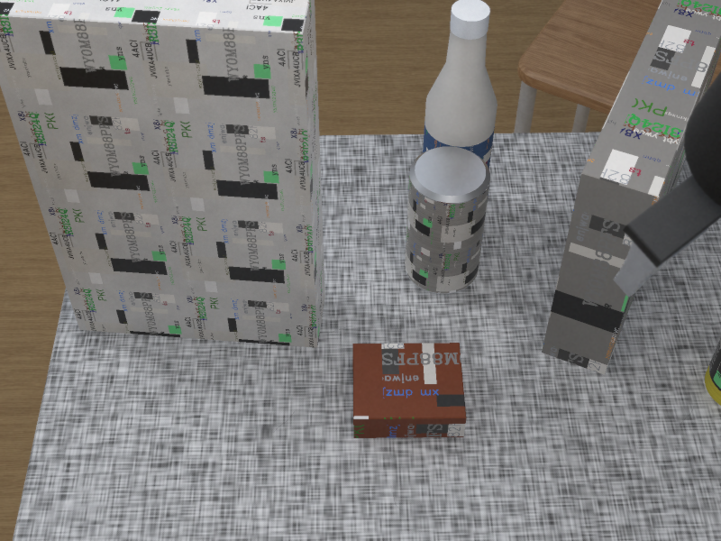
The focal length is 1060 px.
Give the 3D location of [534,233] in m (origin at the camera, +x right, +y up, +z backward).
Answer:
(0.162, 0.034, -0.980)

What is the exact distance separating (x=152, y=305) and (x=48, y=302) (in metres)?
1.23

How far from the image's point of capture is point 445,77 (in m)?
0.86

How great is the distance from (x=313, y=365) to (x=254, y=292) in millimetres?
85

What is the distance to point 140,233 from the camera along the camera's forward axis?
80.3 cm

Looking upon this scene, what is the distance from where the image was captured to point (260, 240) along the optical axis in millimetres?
796

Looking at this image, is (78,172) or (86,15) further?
(78,172)

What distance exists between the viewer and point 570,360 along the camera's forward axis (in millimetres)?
881

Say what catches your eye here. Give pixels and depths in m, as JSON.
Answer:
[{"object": "box", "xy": [630, 177], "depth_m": 0.729}]

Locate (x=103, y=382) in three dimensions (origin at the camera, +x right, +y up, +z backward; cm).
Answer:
(-21.2, -9.2, -87.0)

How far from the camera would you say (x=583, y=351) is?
866mm

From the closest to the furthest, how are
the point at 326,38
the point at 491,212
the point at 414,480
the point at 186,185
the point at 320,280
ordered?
the point at 186,185, the point at 414,480, the point at 320,280, the point at 491,212, the point at 326,38

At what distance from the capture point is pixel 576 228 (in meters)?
0.77

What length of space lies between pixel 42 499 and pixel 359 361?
264 millimetres

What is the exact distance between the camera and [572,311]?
0.84 m

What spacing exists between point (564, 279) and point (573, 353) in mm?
86

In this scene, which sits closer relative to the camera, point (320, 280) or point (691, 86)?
point (691, 86)

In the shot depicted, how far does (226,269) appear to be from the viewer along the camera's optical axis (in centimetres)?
82.6
